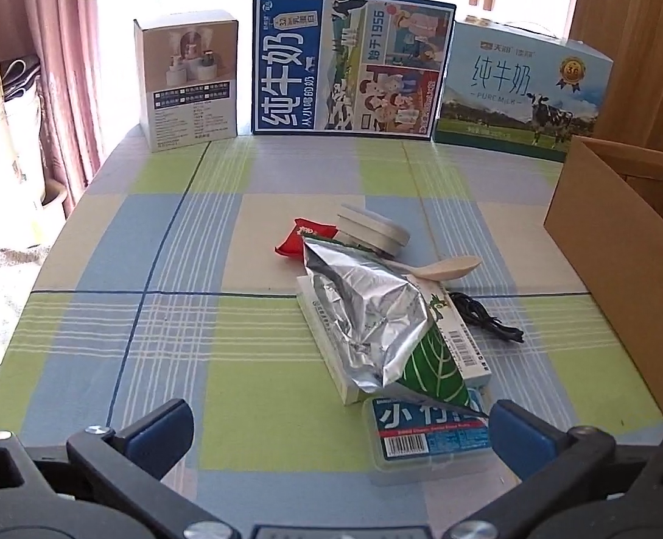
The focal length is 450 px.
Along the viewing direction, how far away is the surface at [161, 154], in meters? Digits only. 0.60
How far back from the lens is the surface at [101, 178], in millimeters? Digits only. 545
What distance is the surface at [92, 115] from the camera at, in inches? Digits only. 56
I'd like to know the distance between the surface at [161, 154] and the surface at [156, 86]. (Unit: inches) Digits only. 4
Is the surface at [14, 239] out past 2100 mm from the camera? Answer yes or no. No.
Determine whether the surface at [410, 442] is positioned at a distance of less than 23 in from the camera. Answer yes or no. Yes.
